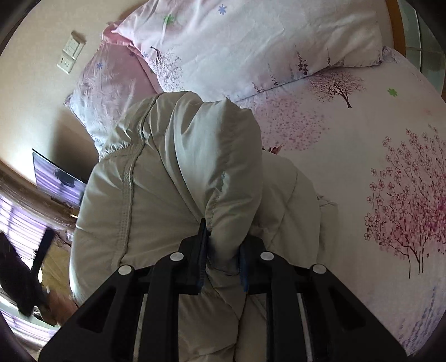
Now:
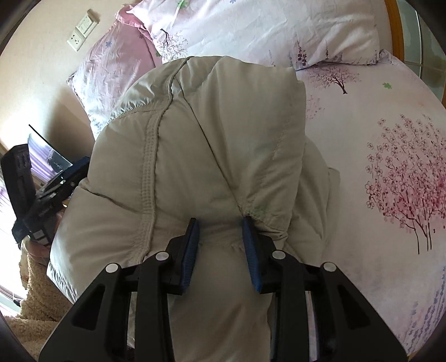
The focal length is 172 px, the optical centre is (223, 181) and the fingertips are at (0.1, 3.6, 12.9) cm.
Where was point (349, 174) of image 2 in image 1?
[349, 206]
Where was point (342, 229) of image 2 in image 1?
[337, 262]
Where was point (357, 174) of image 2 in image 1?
[357, 205]
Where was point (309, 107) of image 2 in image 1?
[313, 127]
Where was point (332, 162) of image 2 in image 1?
[332, 194]
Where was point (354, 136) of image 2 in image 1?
[358, 162]
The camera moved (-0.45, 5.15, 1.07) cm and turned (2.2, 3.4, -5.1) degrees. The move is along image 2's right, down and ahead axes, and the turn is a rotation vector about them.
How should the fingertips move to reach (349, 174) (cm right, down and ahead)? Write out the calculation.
Match in image 1: (349, 206)
Lens distortion: too large to triangulate
Depth by eye ≈ 14.1 cm
Right of the camera ≈ 13.0 cm
Down from the camera ≈ -0.7 cm
Offset = (right, down, depth) - fingertips = (13.0, -0.7, 14.1) - (0.1, 3.6, 12.9) = (12.9, -4.3, 1.2) cm
Would the fingertips close on that exact spot? no
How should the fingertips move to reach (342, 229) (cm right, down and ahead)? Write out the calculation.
Match in image 1: (337, 262)
Lens distortion: too large to triangulate
Depth by eye ≈ 12.1 cm
Right of the camera ≈ 10.6 cm
Down from the camera ≈ 4.3 cm
Offset = (right, down, depth) - fingertips = (10.6, 4.3, 12.1) - (0.1, 3.6, 12.9) = (10.5, 0.7, -0.8) cm
Would the fingertips close on that exact spot? no
